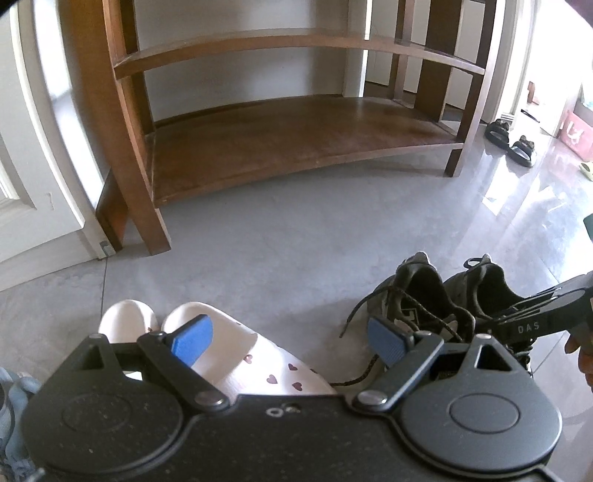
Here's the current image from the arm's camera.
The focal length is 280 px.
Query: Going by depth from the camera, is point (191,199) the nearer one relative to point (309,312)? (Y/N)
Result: N
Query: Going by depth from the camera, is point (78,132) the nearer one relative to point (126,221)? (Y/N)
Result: Y
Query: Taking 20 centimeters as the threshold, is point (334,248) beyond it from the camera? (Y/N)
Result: Y
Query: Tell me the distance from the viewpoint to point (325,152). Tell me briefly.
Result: The camera is 40.6 centimeters from point (325,152).
